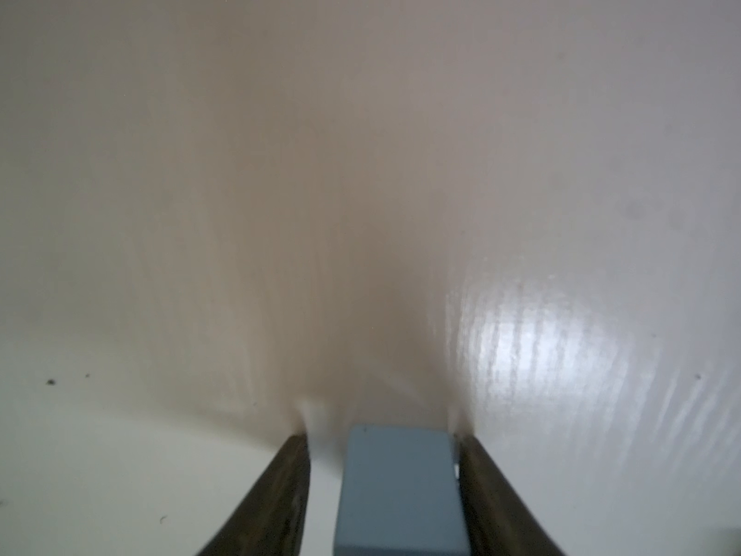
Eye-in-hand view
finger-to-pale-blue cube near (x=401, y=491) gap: 2.0 cm
